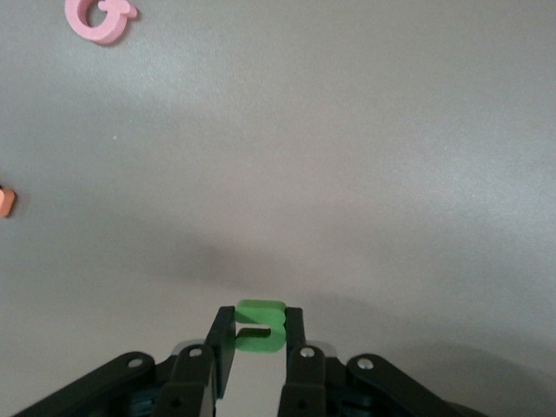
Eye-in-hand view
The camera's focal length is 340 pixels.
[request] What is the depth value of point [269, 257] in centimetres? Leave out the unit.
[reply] 22
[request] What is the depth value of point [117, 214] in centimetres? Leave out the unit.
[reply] 22
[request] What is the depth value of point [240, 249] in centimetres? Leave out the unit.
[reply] 22
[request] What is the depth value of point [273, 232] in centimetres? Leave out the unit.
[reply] 21
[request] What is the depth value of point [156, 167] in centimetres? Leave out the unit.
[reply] 21
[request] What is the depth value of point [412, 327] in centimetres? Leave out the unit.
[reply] 22
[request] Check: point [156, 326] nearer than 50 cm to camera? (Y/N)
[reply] Y
